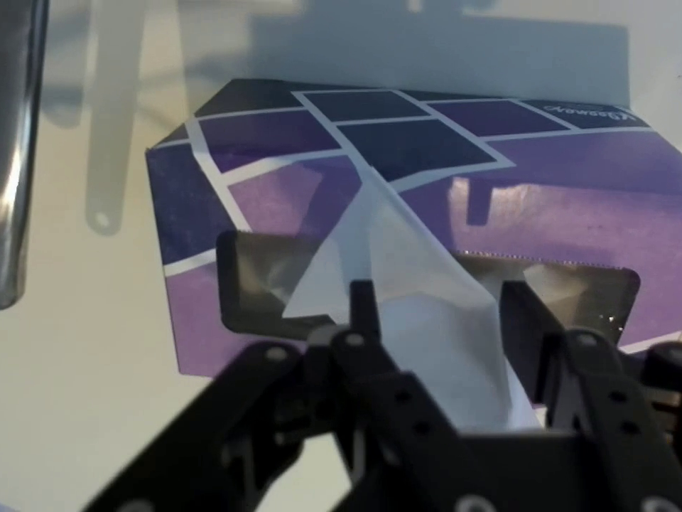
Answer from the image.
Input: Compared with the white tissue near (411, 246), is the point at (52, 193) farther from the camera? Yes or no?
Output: Yes.
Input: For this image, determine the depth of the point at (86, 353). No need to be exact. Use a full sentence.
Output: The estimated depth of the point at (86, 353) from the camera is 44 cm.
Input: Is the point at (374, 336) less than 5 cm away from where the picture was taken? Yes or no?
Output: No.
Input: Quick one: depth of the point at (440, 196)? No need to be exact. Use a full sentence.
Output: Measured from the camera, the point at (440, 196) is 20 cm away.
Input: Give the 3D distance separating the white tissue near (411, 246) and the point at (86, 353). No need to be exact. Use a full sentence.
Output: As the crow flies, the white tissue near (411, 246) to the point at (86, 353) is 36 cm.
